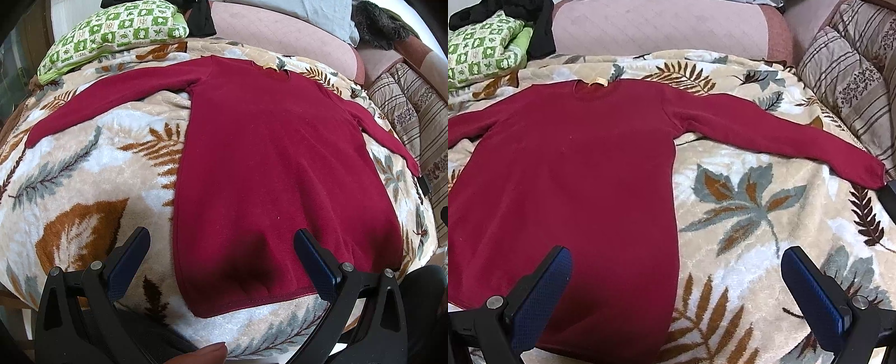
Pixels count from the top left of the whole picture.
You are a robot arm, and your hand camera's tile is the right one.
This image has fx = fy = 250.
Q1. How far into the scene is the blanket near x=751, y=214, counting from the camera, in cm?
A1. Around 29.0 cm.

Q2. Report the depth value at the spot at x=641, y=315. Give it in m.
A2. Its depth is about 0.191 m.

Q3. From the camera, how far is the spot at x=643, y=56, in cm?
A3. The depth is 58.9 cm.

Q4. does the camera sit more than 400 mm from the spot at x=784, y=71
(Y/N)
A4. Y

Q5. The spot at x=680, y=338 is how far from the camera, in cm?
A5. Somewhere near 18.8 cm.

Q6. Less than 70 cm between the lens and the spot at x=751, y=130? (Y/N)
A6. Y

